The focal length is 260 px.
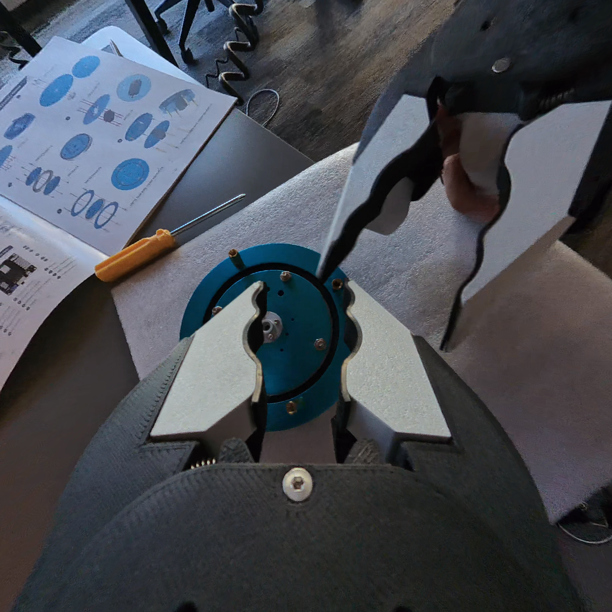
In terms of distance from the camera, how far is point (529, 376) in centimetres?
15.5

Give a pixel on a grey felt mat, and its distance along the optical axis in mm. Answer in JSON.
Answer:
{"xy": [496, 364], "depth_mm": 159}

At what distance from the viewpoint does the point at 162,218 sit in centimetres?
24.1

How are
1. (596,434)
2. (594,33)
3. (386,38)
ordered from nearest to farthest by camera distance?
(594,33), (596,434), (386,38)

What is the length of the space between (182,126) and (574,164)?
0.319 metres

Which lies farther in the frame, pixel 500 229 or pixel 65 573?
pixel 500 229

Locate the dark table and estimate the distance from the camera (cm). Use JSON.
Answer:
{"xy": [231, 159], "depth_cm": 24.9}

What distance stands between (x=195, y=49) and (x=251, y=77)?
1.535ft

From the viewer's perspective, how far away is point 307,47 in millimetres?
1344

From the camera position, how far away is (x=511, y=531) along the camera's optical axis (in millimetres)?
47

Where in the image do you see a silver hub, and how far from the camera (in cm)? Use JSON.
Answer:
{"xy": [271, 326], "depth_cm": 15.8}

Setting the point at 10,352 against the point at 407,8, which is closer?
the point at 10,352

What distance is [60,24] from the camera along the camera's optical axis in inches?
69.63

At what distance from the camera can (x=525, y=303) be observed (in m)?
0.167

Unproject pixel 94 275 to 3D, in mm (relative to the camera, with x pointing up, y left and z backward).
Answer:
(28, 189, -230)

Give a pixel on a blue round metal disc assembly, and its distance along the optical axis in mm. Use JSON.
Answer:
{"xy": [298, 334], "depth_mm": 159}

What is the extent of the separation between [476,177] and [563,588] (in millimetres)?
174

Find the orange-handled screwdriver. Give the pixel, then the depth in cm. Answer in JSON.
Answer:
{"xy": [135, 255], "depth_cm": 21.6}

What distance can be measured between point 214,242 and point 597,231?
4.096 ft

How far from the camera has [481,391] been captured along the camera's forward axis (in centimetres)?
15.6

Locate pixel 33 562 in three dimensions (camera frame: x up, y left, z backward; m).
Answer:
(-0.168, 0.179, -0.168)

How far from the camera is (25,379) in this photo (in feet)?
0.687
